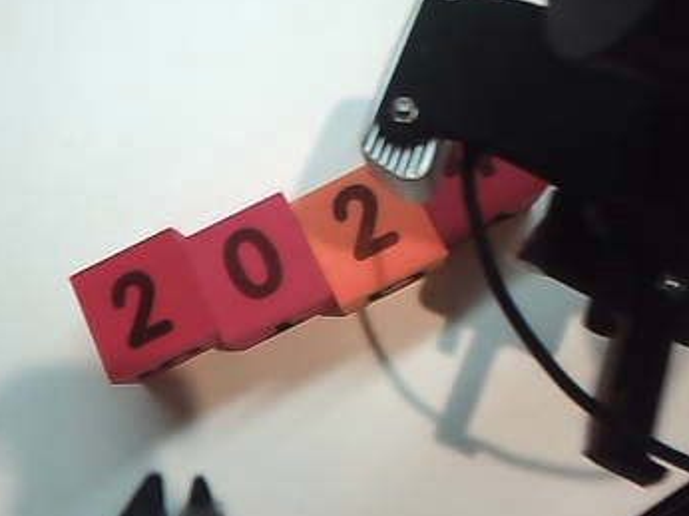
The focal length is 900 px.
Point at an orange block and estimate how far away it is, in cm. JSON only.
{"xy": [375, 242], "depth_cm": 38.5}
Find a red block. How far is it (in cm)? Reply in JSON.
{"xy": [140, 297], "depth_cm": 39.3}
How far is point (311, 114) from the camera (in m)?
0.456
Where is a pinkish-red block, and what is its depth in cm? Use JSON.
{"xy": [508, 188], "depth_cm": 38.3}
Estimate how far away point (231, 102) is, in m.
0.463
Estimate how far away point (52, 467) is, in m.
0.430
